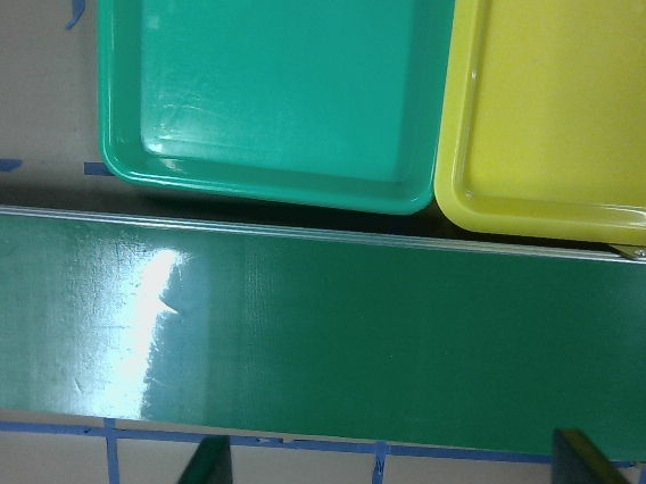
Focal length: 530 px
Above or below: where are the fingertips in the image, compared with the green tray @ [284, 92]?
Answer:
The fingertips appear below the green tray @ [284, 92] in the image.
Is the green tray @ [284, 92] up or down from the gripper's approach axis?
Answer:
Shift up.
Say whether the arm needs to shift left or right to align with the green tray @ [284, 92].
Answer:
The green tray @ [284, 92]? left.
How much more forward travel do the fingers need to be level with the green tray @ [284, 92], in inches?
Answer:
9.9 inches forward.
